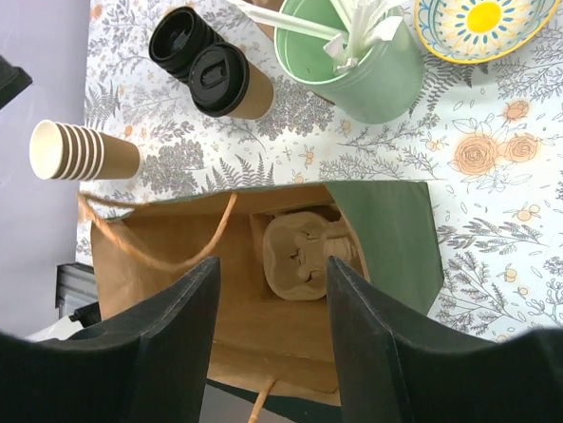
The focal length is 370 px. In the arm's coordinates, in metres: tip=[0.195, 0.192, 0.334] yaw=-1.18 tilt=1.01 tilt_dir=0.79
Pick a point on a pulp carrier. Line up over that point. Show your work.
Pulp carrier: pixel (303, 258)
Where the gripper would land: (428, 241)
Offset right in the picture ≈ -0.148 m
Offset up in the picture ≈ -0.023 m
Picture right, in the arm's axes = (cos(yaw), sin(yaw)) = (cos(-1.18), sin(-1.18)) = (0.381, -0.925)
Picture up, in the arm's axes = (-sin(yaw), cos(yaw)) = (0.925, 0.381)
Move = offset right * picture right + offset up * picture up = -0.148 * (0.381, -0.925) + (-0.023) * (0.925, 0.381) = (-0.078, 0.128) m
Goal = tip + move = (0.195, 0.192) + (-0.078, 0.128) = (0.117, 0.320) m
Length of the move = sqrt((-0.078)^2 + 0.128^2) = 0.150 m
Lined up already (within 0.02 m)? 0.150 >= 0.02, so no
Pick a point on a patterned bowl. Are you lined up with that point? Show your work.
Patterned bowl: pixel (483, 14)
Where the gripper would land: (428, 241)
Offset right in the picture ≈ 0.061 m
Offset up in the picture ≈ 0.234 m
Picture right, in the arm's axes = (cos(yaw), sin(yaw)) = (cos(-1.18), sin(-1.18)) = (0.381, -0.925)
Picture up, in the arm's axes = (-sin(yaw), cos(yaw)) = (0.925, 0.381)
Move = offset right * picture right + offset up * picture up = 0.061 * (0.381, -0.925) + 0.234 * (0.925, 0.381) = (0.240, 0.033) m
Goal = tip + move = (0.195, 0.192) + (0.240, 0.033) = (0.435, 0.225) m
Length of the move = sqrt(0.240^2 + 0.033^2) = 0.242 m
Lined up (within 0.02 m)? 0.242 >= 0.02, so no
